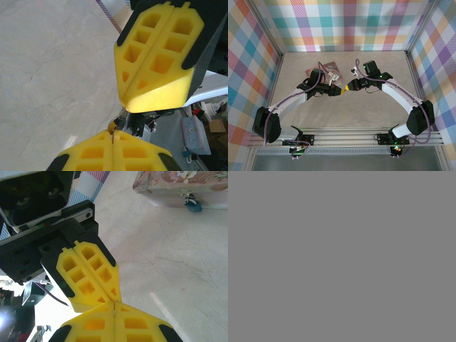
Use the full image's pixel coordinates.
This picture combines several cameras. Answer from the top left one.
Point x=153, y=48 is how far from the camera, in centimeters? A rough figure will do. Approximately 8 centimeters.
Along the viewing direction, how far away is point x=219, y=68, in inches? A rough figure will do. Roughly 4 inches from the viewpoint.
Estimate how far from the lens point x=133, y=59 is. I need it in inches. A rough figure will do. Maybe 4 inches.
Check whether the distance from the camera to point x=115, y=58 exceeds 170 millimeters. no
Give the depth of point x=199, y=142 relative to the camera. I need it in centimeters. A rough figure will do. Somewhere near 68 centimeters.
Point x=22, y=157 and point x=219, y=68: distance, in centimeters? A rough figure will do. 28 centimeters
